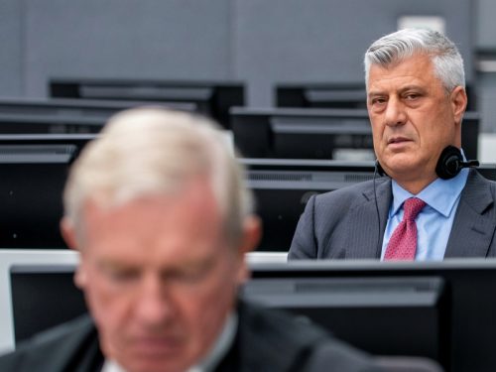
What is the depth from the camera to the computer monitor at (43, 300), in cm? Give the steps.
Opposite edges: (11, 306), (86, 306)
Physical size across the line of sight ≈ 10.2 cm
Size in the image = 86 - 11 = 75 px
Focal length ≈ 2330 px
Depth = focal length × physical size / size in the image = 2330 × 10.2 / 75 = 316.9 cm
